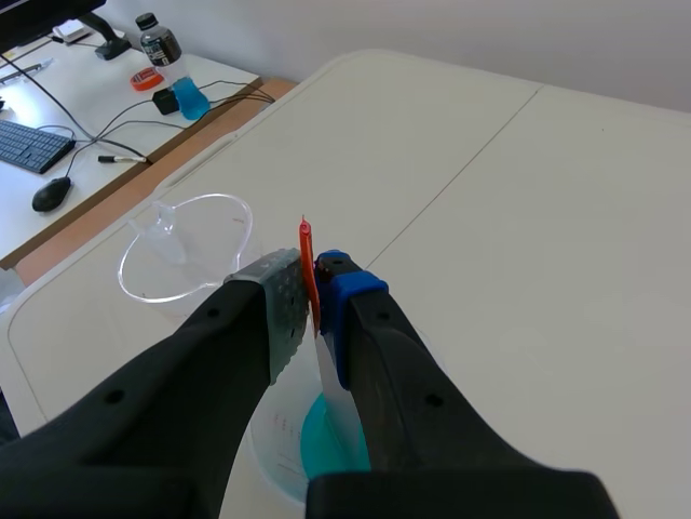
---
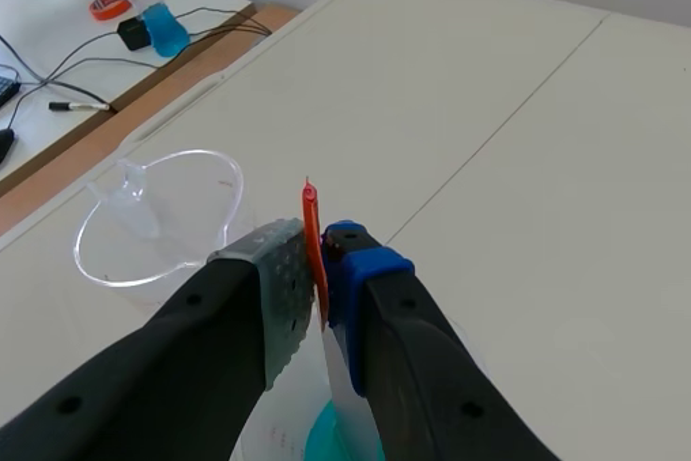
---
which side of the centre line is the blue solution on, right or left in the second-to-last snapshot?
left

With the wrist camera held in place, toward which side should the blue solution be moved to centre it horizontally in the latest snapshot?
right

